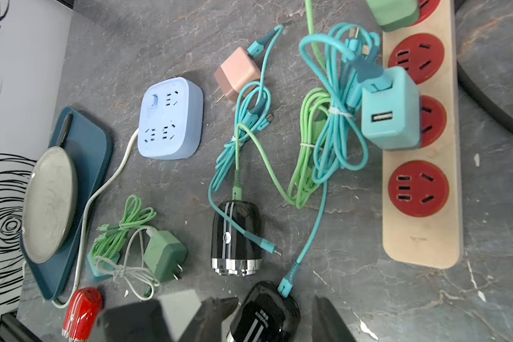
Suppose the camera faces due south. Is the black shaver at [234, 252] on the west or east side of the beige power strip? east
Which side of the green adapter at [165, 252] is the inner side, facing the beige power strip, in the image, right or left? right
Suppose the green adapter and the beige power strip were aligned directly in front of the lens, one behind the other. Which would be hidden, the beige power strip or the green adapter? the green adapter
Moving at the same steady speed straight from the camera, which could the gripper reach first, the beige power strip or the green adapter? the beige power strip
